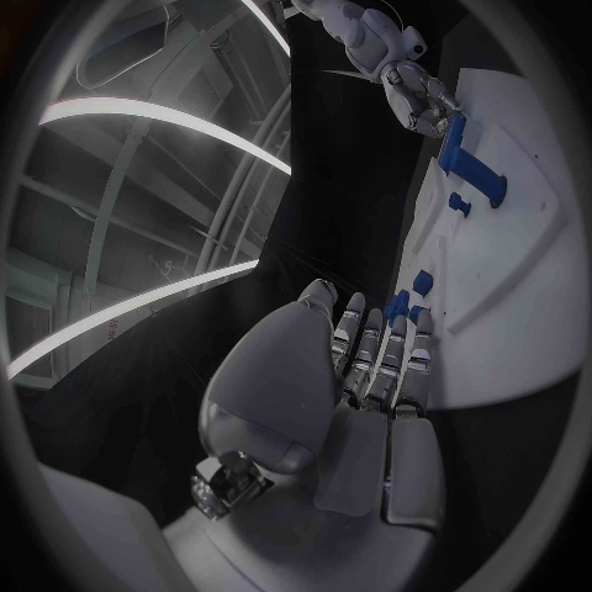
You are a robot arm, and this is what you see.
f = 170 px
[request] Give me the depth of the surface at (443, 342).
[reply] 3.3 inches.
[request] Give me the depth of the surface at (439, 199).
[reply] 5.3 inches.
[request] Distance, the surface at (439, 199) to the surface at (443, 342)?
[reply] 5.4 inches.
